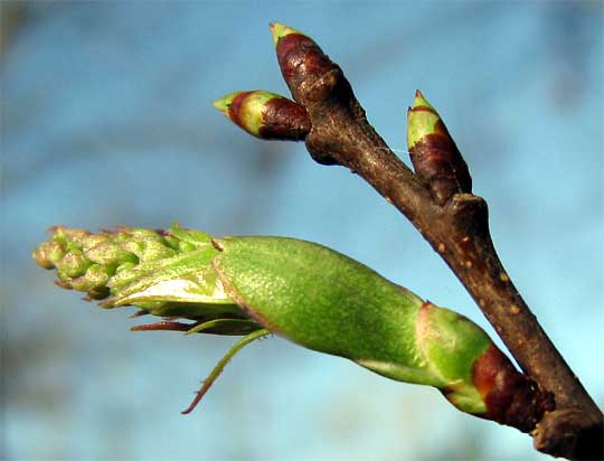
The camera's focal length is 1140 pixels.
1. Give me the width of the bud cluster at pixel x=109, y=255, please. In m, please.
0.004 metres, roughly.
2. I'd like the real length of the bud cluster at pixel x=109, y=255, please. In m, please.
0.011 metres end to end.
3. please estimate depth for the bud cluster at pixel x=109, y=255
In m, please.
Looks like 0.076 metres.
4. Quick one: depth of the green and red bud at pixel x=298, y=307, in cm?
It's about 7.0 centimetres away.
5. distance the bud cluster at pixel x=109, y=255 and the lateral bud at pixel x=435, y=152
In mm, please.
approx 23 millimetres
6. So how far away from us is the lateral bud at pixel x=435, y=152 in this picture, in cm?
About 7.4 centimetres.
